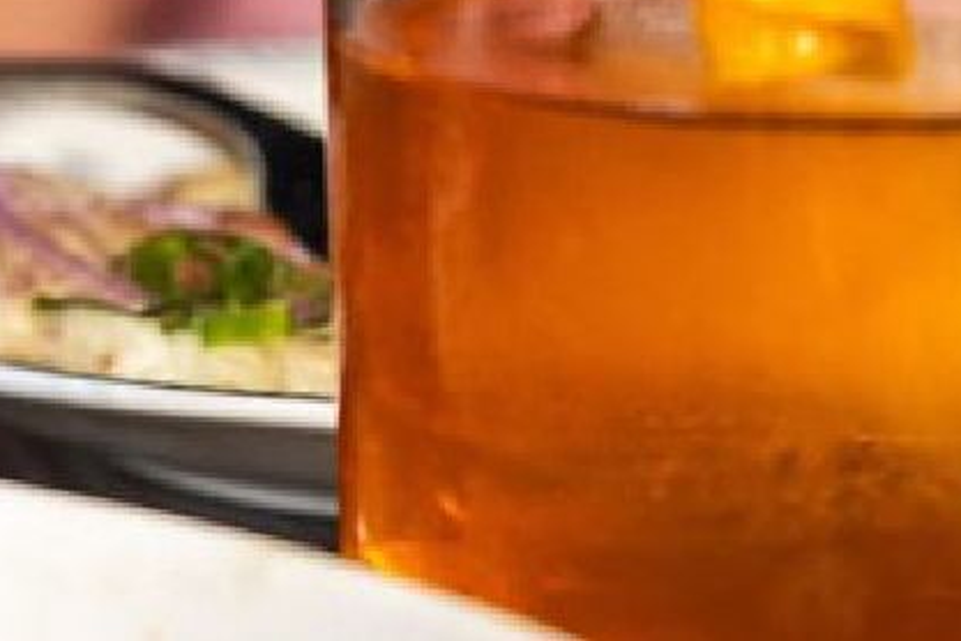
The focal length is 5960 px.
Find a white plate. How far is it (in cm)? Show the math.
Pixel: (180, 416)
Endpoints: (157, 480), (252, 44)
Apparent size = √((252 − 157)² + (480 − 44)²) = 446 px
Real size ≈ 5.0 cm
Distance = focal length × real size / apparent size = 5960 × 5.0 / 446 = 66.8 cm
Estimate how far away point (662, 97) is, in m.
0.567
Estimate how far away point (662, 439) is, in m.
0.575
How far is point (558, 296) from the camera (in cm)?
57.8
